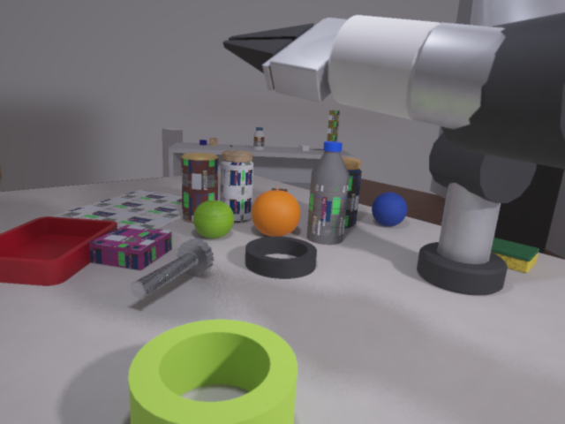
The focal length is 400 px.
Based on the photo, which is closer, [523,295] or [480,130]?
[480,130]

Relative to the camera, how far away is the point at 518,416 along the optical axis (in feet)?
1.024

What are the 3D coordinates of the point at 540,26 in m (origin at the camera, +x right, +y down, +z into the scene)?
(0.139, -0.100, 0.216)

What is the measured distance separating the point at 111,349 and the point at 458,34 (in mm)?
371

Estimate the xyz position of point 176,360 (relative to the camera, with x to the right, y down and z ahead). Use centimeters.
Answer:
(-8.0, 11.1, 30.1)

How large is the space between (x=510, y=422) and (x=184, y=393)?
0.825 feet

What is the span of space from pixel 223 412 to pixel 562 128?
0.237 m

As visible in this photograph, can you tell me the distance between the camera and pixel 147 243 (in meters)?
0.543

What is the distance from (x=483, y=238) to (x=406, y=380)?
25.1 cm

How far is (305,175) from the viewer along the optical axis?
193.7cm

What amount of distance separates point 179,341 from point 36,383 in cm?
12.4

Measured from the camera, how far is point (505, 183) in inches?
18.98

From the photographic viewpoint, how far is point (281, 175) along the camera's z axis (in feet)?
6.321

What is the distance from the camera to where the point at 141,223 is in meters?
0.723

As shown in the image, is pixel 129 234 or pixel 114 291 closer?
pixel 114 291

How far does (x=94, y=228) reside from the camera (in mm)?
628

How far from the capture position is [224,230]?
646 millimetres

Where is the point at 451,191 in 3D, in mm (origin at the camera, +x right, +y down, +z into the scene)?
(221, -27, 525)

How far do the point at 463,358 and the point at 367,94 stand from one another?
0.266 m

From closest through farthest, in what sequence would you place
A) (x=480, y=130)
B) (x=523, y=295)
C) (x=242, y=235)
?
(x=480, y=130) → (x=523, y=295) → (x=242, y=235)

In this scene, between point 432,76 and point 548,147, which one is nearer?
point 548,147

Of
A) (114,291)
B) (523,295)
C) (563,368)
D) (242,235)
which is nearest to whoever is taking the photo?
(563,368)

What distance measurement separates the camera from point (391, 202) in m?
0.750
